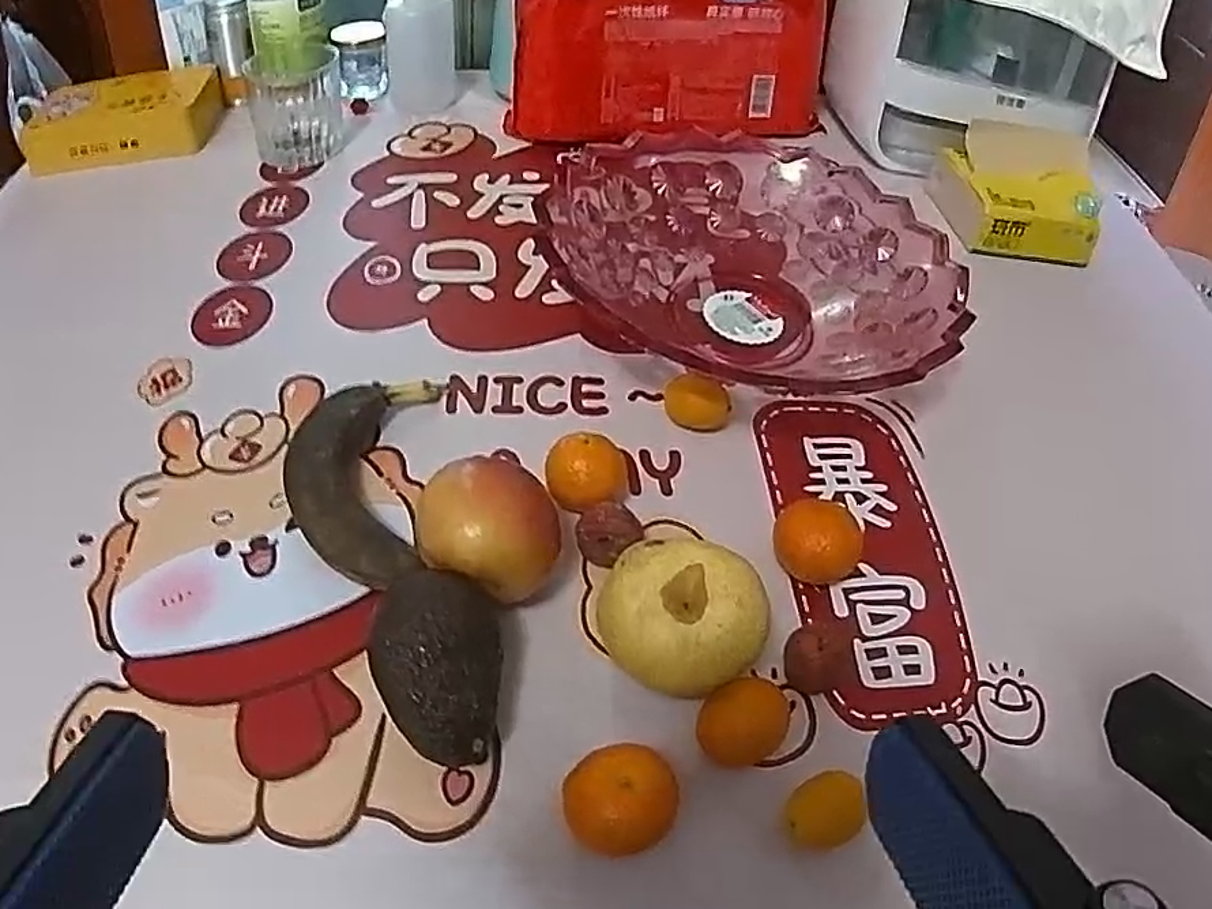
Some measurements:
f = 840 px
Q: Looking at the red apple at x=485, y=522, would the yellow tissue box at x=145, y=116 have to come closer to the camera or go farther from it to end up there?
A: Closer.
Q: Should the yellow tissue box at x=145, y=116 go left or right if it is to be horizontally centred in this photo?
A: Right.
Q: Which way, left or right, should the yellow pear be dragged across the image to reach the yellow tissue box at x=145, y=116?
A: Left.
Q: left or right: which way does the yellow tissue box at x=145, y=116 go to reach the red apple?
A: Right.
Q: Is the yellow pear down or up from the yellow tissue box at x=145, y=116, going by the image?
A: Down.
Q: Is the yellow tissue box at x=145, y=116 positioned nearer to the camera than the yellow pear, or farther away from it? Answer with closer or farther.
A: Farther.
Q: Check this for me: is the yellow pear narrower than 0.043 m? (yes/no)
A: No.
